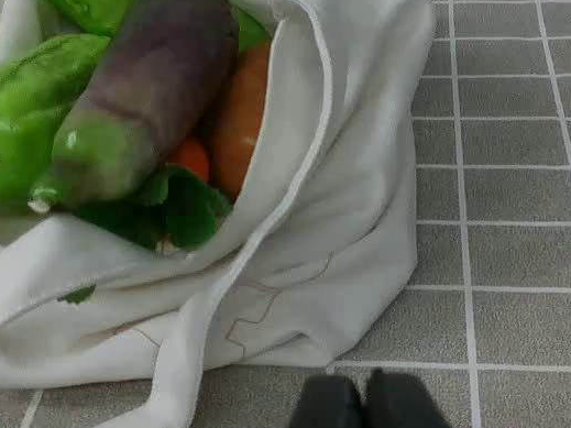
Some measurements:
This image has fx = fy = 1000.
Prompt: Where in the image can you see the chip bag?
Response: I can't tell, because I don't see any chip bag.

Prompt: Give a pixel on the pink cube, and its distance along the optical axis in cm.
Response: This image doesn't seem to have a pink cube in it.

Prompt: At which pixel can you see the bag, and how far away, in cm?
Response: (320, 216), 35.8 cm

